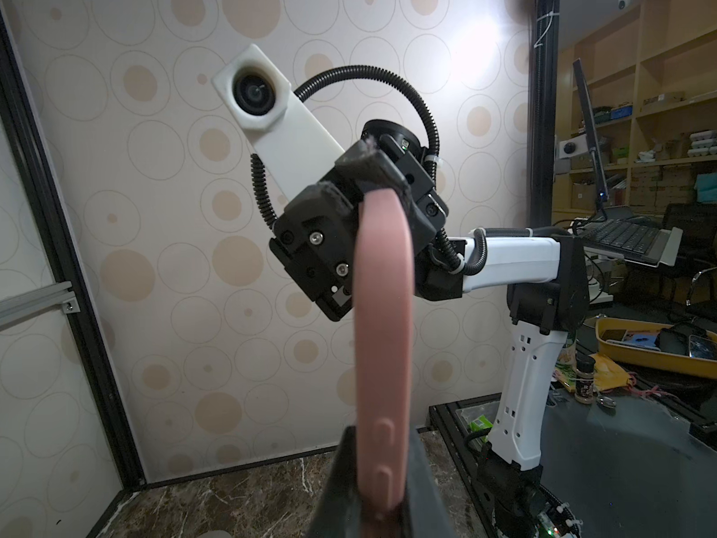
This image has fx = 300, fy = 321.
[request] What is the distance between the camera and the spot at <147, 339>? Use m. Leave out the unit.
[reply] 0.695
[request] What is the distance between the camera and the spot at <79, 339>? Use m. Leave out the unit.
[reply] 0.656
[request] What is the distance between the camera and the spot at <153, 165>? Use m. Leave out the unit.
[reply] 0.628
